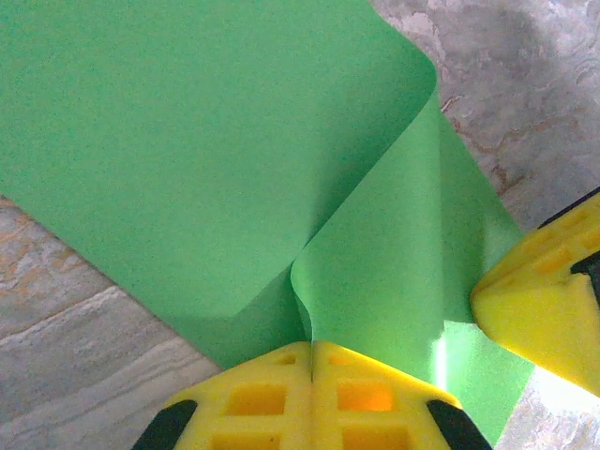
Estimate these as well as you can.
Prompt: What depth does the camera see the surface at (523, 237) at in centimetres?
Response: 12.9 cm

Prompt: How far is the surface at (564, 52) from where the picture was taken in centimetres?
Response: 14.8 cm

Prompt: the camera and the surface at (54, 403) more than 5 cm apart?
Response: yes

